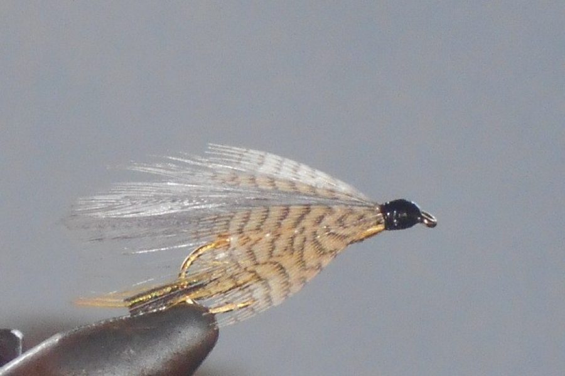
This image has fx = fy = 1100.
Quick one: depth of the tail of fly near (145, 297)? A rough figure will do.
8cm
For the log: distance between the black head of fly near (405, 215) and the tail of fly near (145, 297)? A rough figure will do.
2cm
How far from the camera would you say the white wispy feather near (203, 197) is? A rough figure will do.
8cm
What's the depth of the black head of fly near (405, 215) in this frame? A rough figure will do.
8cm
